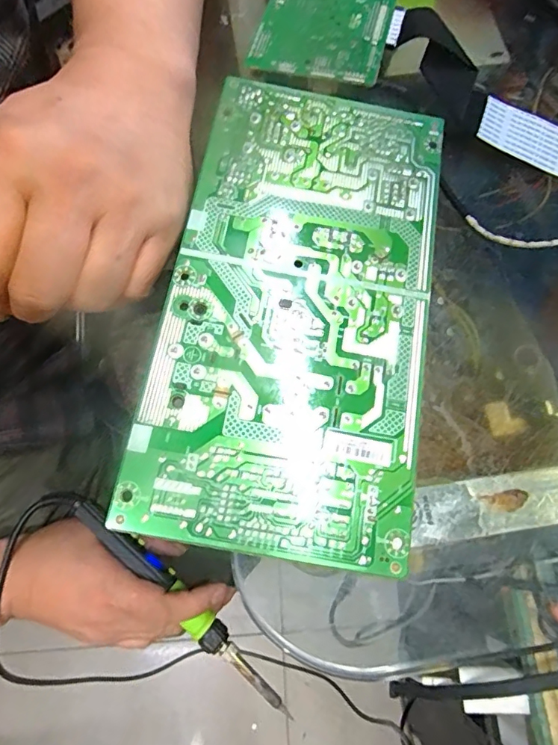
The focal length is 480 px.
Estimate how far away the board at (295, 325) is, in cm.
20.8
